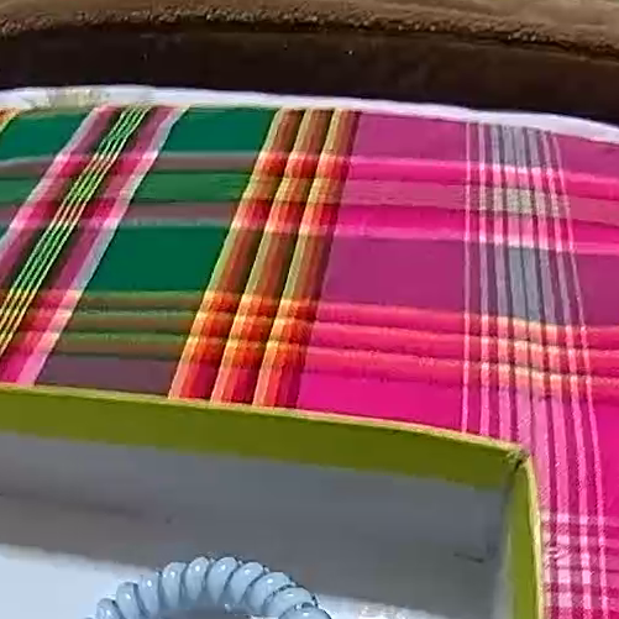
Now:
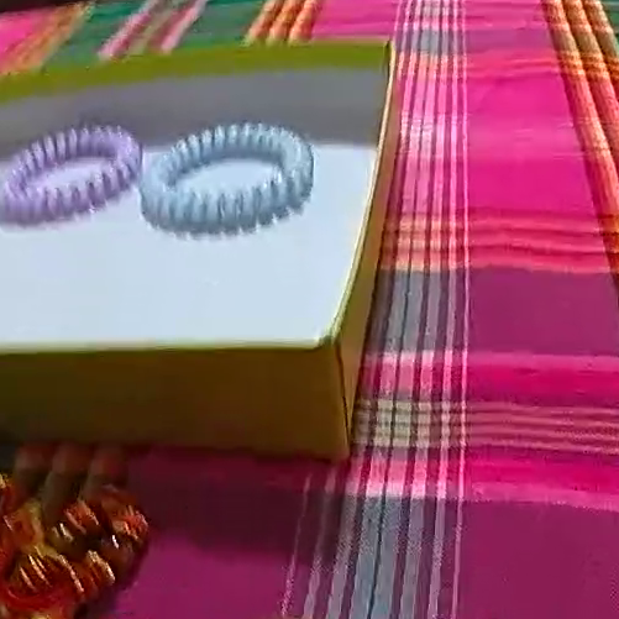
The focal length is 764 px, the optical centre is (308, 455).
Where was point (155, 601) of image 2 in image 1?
out of view
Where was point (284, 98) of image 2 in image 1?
[300, 510]
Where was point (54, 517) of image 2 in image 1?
out of view
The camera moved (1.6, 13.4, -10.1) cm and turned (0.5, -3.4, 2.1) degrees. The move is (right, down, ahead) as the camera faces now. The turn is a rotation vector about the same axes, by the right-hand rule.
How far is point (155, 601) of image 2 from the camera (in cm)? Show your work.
Same point in image 1: out of view, so can't triangulate
Depth by eye ≈ 14.6 cm
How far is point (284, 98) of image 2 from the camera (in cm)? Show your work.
Same point in image 1: (300, 510)
Lens distortion: too large to triangulate
Depth by eye ≈ 24.2 cm
